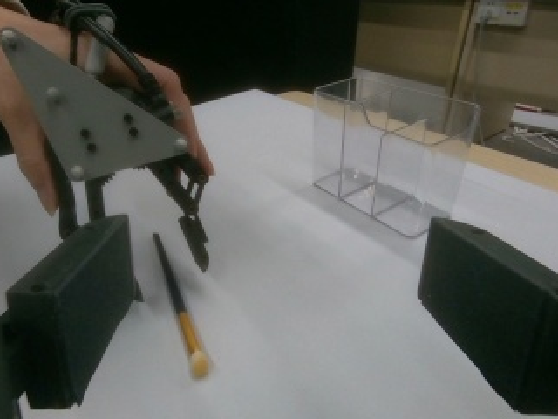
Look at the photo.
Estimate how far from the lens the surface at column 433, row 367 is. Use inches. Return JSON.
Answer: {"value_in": 9.1}
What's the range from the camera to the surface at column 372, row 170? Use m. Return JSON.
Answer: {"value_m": 0.333}
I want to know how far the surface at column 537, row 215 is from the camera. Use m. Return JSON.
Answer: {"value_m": 0.356}
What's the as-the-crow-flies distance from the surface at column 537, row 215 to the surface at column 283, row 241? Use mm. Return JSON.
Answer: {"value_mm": 227}
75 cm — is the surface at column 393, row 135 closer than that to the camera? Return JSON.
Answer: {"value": true}
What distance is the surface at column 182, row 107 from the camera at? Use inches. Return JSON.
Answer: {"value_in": 9.4}
